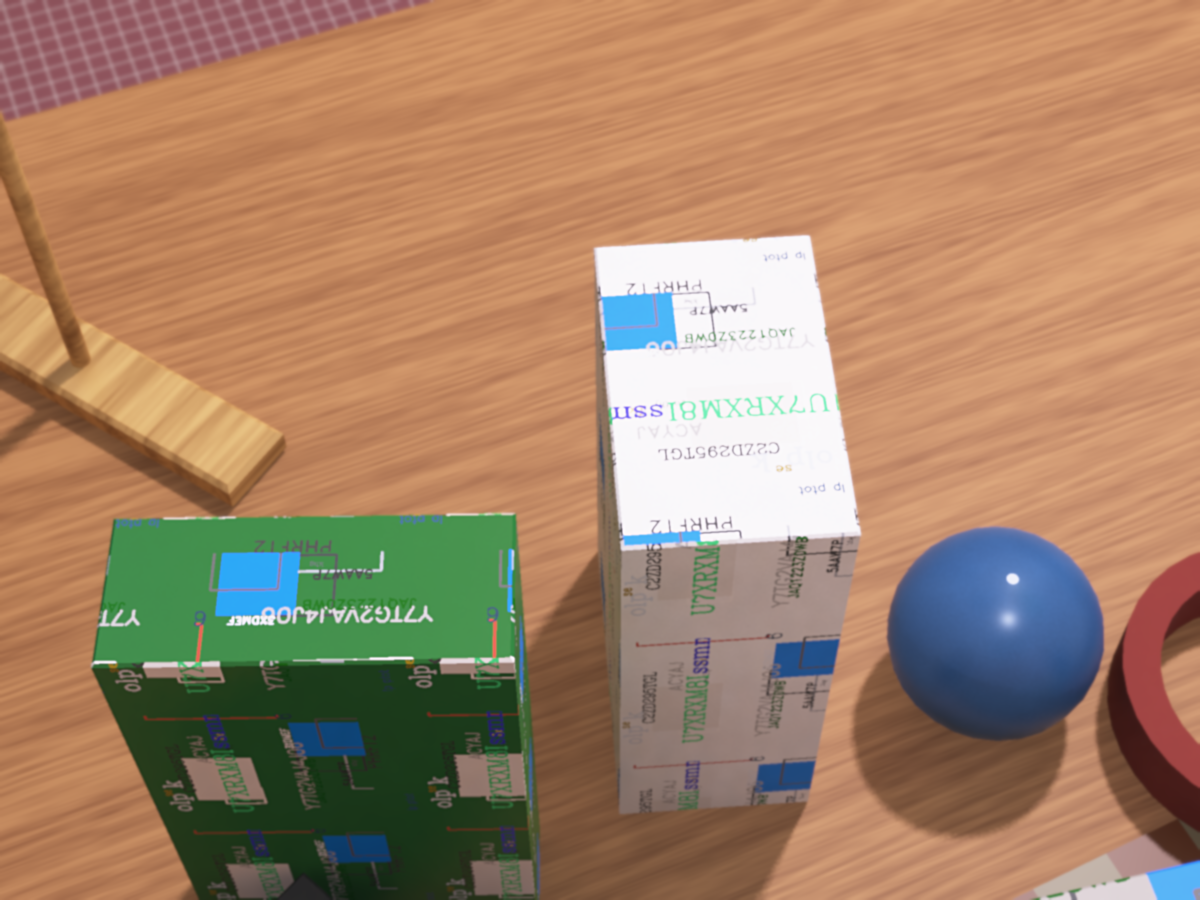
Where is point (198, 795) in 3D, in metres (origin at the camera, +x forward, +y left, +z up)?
(0.496, 0.102, -0.088)

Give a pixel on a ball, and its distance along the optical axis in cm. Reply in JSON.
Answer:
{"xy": [995, 633], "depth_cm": 58.0}

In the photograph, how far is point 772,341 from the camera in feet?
1.701

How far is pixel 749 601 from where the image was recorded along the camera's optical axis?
50.9 centimetres

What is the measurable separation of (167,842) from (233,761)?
0.477 feet

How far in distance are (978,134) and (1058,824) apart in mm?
294

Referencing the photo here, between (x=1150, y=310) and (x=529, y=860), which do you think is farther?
(x=1150, y=310)

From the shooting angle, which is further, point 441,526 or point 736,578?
point 736,578

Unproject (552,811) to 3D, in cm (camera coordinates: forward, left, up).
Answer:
(61.6, 1.5, -11.4)

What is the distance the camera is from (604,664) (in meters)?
0.645

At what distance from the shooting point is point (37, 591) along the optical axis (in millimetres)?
662

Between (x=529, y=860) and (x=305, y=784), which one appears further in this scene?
(x=529, y=860)

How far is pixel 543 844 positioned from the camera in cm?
60.9

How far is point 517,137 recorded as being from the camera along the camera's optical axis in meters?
0.778

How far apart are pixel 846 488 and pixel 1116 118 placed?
1.161ft

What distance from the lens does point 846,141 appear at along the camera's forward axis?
77.6 cm

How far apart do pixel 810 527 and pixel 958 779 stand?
0.171 meters

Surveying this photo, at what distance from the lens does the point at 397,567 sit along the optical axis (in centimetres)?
45.3
